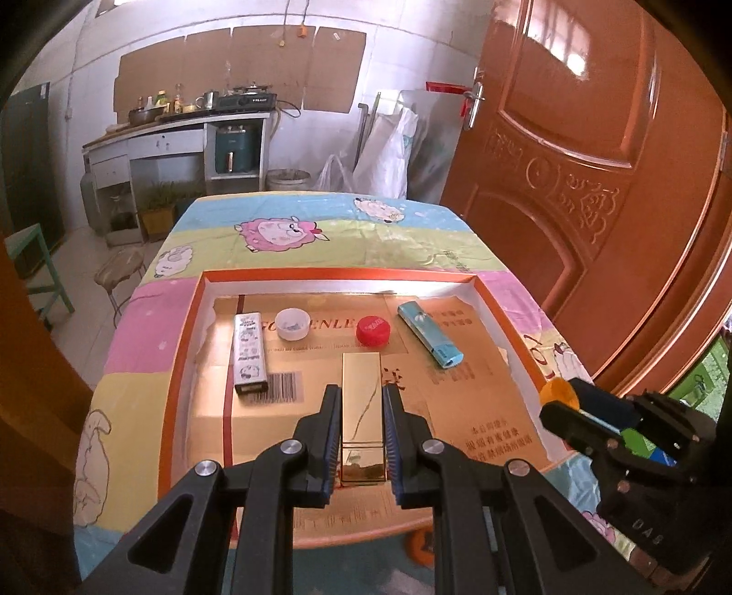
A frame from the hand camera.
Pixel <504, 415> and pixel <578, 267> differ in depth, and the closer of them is pixel <504, 415>.
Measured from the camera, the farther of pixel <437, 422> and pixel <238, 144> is pixel <238, 144>.
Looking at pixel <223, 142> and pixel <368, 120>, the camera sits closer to pixel <223, 142>.
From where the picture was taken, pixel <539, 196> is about 56.8 centimeters away.
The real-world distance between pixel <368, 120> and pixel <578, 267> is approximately 173.1 centimeters.
